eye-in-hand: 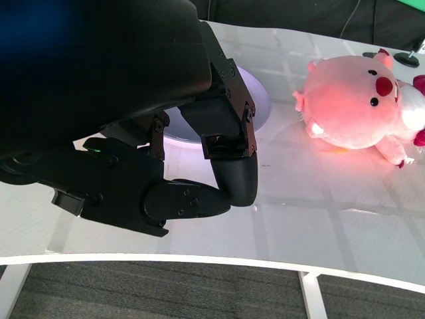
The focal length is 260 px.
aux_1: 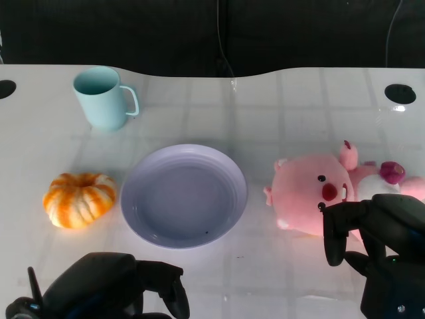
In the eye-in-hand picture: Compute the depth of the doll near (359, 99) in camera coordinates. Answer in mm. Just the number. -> 292
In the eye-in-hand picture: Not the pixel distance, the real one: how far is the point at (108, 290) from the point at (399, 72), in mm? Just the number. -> 997
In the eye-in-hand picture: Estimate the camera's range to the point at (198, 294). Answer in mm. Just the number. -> 877
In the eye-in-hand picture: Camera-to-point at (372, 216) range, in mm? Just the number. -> 293
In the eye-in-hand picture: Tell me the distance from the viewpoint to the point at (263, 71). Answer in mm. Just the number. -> 460
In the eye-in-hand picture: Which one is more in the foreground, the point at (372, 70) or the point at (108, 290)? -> point at (372, 70)
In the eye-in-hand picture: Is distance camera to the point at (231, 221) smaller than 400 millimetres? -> yes
